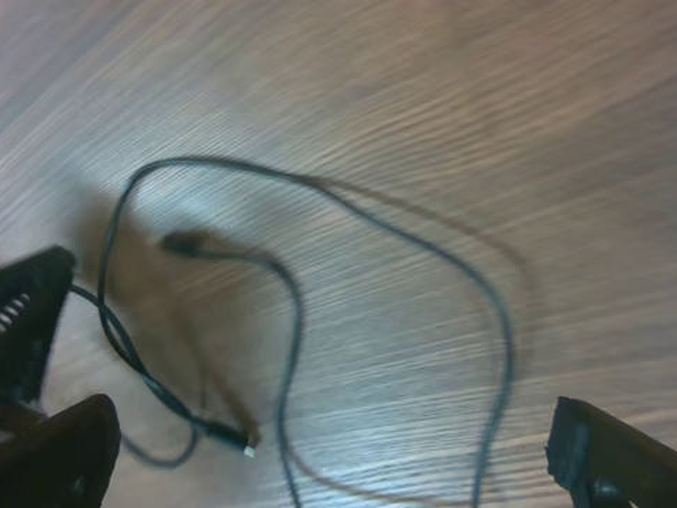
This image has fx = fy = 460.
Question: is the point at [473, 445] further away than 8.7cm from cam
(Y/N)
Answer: Y.

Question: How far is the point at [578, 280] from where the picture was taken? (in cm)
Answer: 18.3cm.

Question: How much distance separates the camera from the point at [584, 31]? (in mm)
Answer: 165mm.

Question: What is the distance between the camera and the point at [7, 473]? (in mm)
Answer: 64mm.

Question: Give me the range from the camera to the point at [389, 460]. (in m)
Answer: 0.235m.

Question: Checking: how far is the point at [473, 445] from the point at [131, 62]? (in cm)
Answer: 26.3cm.

